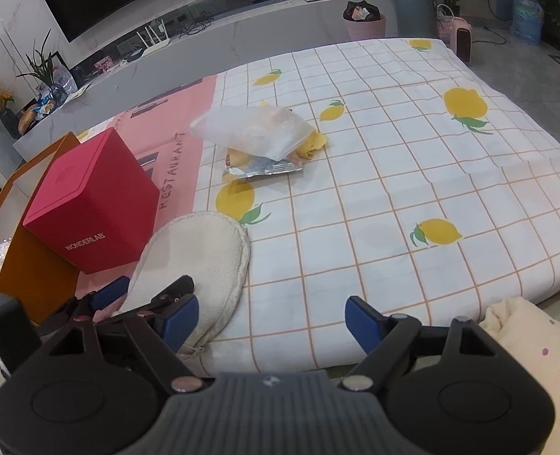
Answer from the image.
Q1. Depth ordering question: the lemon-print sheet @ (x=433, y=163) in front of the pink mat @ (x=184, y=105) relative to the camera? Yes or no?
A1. Yes.

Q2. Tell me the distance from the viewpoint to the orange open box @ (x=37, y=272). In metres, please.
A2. 0.257 metres.

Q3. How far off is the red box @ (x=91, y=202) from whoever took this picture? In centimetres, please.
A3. 23.4 centimetres.

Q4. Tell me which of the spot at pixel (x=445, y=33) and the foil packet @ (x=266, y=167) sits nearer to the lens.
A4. The foil packet @ (x=266, y=167).

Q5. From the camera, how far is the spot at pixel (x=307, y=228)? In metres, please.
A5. 0.281 metres.

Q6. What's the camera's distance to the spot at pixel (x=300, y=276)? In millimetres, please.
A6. 254 millimetres.

